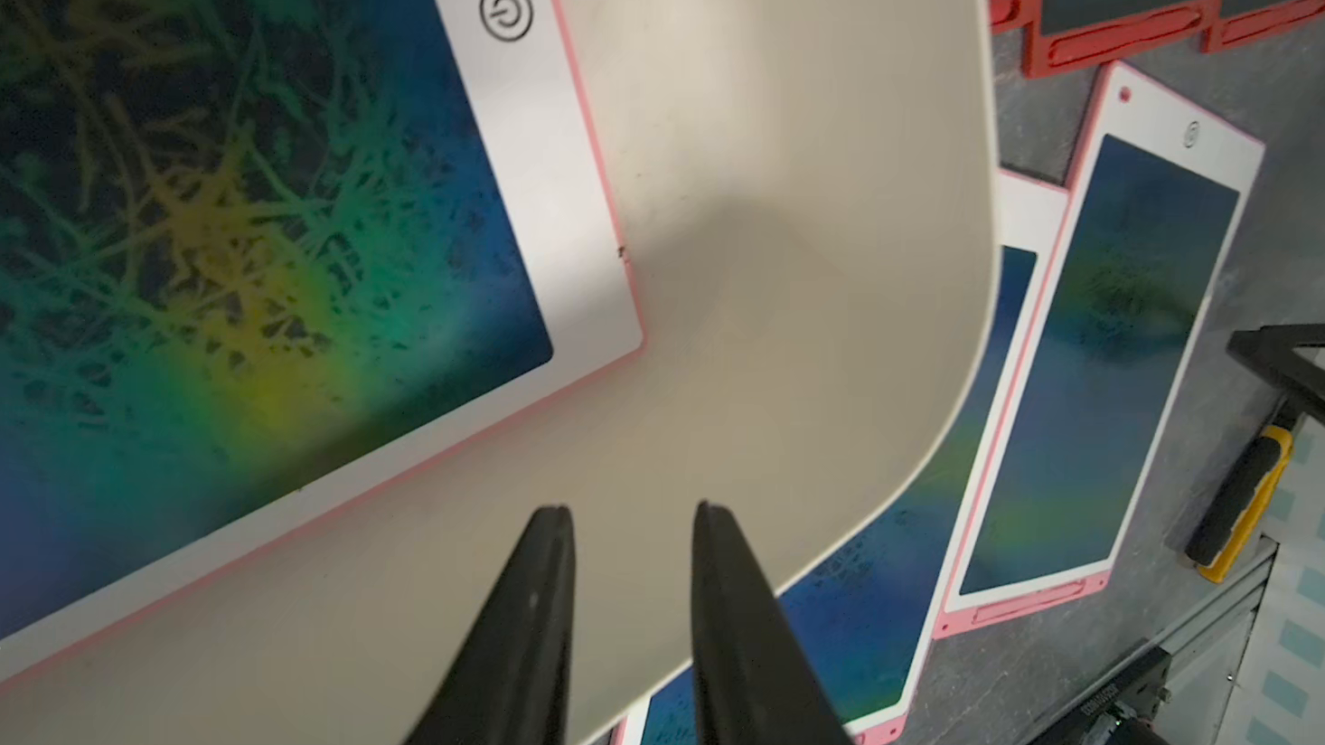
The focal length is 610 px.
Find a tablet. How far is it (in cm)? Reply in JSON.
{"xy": [1161, 176], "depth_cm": 32.7}
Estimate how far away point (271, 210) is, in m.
0.136
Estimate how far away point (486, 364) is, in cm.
17.0
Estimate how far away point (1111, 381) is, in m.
0.347
